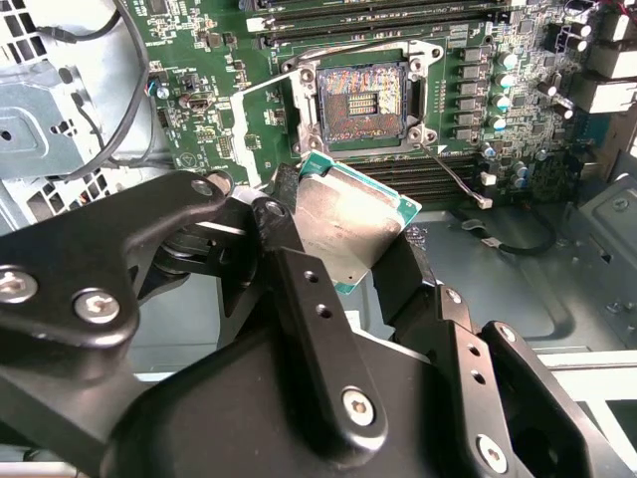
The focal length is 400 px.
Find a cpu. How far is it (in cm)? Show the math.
Location: (348, 224)
Endpoints: (299, 179), (383, 251)
Size in pixels = √((383 − 299)² + (251 − 179)²) = 111 px
Actual size ≈ 4.2 cm
Distance = focal length × actual size ÷ size in pixels = 400 × 4.2 ÷ 111 = 15.1 cm
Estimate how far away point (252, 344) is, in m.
0.074
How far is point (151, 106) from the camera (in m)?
0.259
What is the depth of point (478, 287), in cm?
25.2
